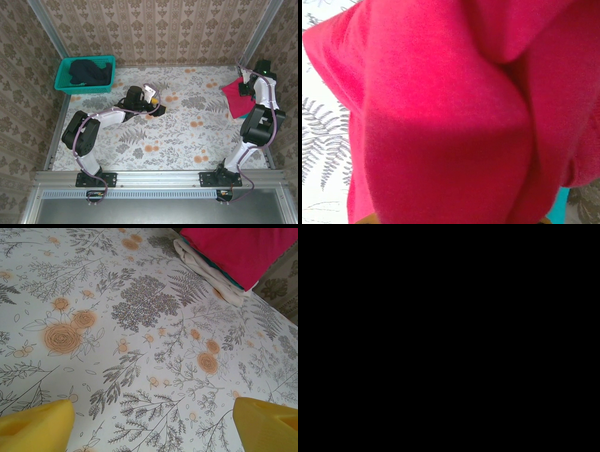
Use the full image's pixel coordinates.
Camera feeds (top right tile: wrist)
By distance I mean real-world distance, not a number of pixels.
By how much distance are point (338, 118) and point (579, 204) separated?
9.57 inches

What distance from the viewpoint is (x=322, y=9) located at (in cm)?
20.6

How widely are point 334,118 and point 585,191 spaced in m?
0.244

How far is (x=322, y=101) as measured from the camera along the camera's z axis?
0.691ft

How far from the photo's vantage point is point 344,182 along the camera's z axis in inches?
8.58

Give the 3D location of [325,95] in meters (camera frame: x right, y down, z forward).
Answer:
(-0.116, -0.015, 0.211)

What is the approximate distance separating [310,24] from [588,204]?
30.3 centimetres

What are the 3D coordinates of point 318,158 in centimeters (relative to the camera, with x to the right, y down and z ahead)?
(-12.3, 4.3, 21.3)

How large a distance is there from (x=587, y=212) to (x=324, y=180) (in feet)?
0.810

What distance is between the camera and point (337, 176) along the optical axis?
21.7cm

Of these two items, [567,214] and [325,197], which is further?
[567,214]

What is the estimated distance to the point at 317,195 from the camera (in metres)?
0.215

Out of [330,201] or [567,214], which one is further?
[567,214]

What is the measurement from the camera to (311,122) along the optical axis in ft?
0.690

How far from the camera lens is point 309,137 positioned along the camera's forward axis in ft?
0.691

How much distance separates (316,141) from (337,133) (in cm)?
2.1

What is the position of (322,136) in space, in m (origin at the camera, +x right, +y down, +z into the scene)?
(-0.119, 0.022, 0.213)

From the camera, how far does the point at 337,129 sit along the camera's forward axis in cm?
21.4

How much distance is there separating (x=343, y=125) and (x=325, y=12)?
105 mm

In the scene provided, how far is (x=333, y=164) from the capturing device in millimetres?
215
